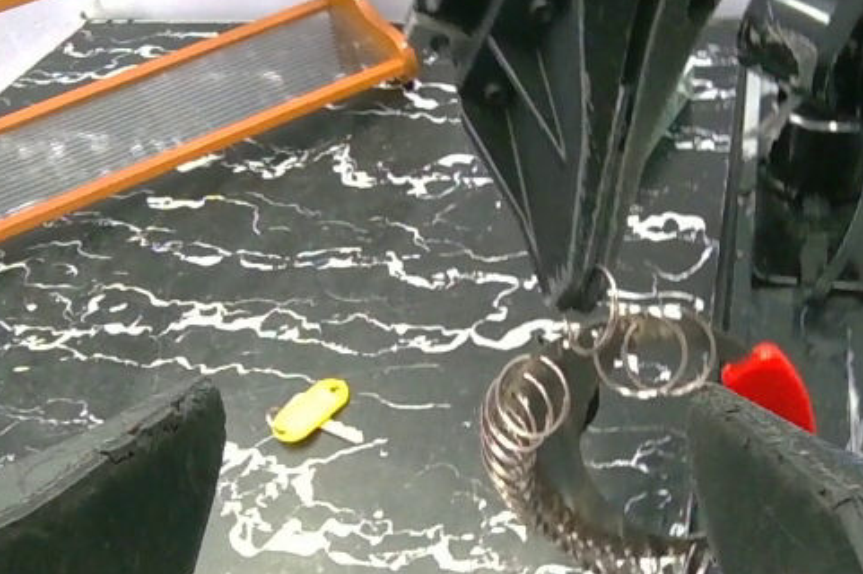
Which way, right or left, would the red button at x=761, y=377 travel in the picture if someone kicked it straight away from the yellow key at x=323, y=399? right
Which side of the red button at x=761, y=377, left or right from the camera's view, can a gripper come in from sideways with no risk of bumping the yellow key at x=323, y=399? right
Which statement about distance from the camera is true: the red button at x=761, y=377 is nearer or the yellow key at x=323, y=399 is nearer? the red button is nearer
